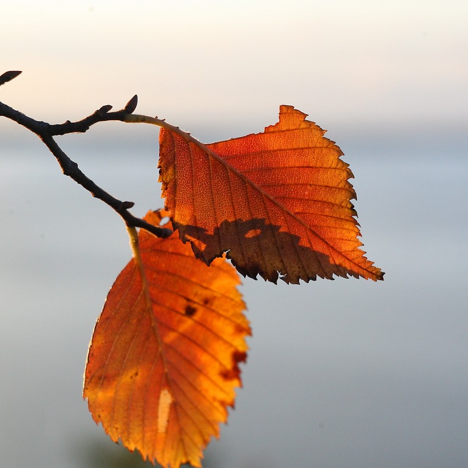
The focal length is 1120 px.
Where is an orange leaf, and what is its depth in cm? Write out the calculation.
Location: (167, 353)
Edge pixels: (156, 460), (158, 212)
Apparent span = sqrt((158 - 156)^2 + (460 - 212)^2) = 248 px
True span: about 6.3 cm
Depth = focal length * true span / apparent span = 1120 * 6.3 / 248 = 28.5 cm
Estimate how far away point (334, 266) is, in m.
0.257
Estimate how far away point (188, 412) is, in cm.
27.9
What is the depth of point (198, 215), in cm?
26.3
